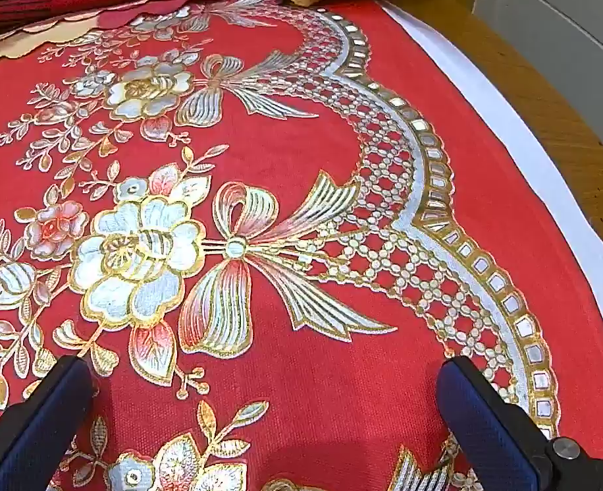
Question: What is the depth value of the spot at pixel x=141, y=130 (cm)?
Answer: 17.4

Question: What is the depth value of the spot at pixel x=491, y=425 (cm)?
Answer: 8.0

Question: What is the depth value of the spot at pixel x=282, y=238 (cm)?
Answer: 14.4

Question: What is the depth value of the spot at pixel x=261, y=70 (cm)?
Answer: 20.9

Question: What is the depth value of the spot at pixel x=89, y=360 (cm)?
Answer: 11.0

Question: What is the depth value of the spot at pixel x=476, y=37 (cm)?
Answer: 26.1

